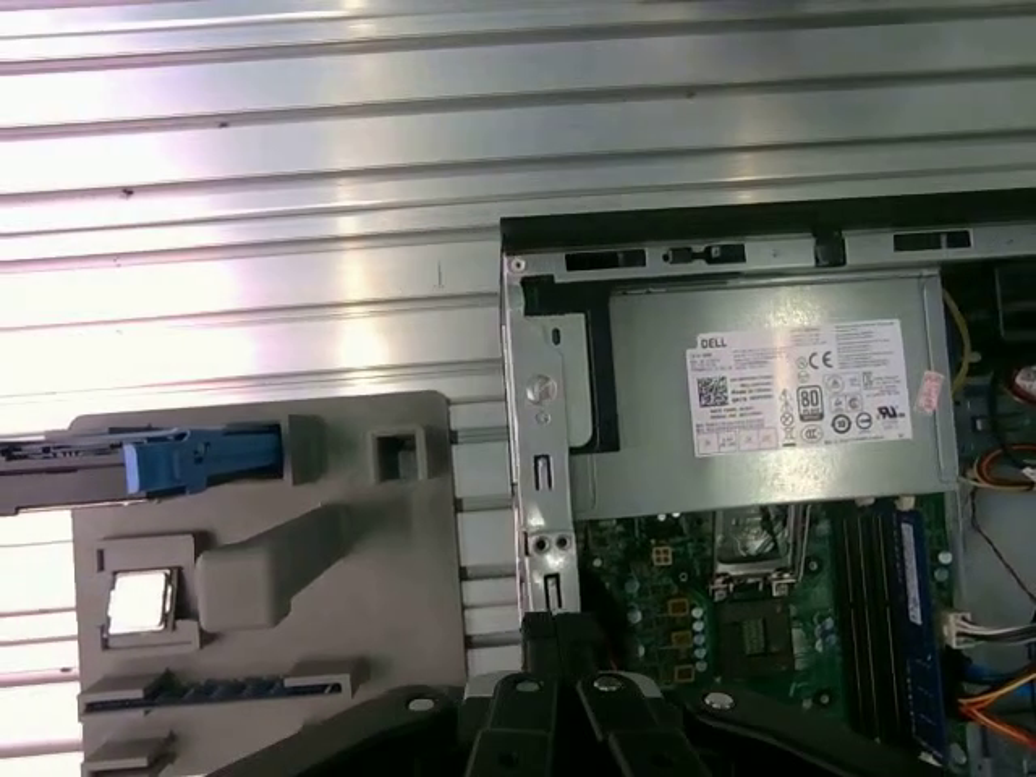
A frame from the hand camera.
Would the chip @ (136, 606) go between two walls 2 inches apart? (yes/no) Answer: yes
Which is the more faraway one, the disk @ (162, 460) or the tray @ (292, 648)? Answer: the tray
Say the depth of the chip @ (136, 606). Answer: 35.2 centimetres
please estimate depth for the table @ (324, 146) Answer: 38.4 centimetres
